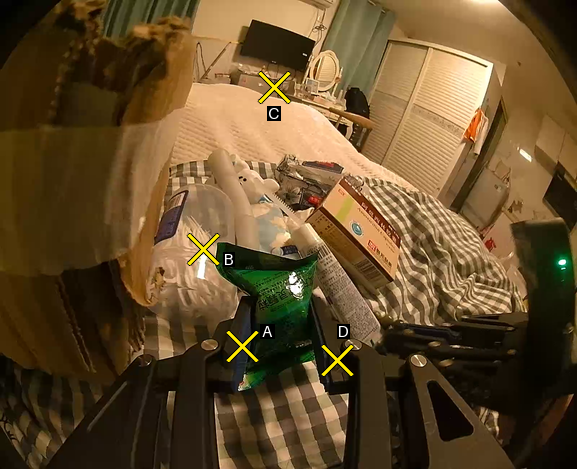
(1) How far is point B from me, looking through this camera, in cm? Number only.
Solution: 13.6
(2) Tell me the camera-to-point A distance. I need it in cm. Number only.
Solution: 8.0
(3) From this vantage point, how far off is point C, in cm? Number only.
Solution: 157.1
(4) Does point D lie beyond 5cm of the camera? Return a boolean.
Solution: true
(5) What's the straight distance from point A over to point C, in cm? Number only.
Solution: 206.5
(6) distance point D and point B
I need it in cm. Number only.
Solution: 10.3
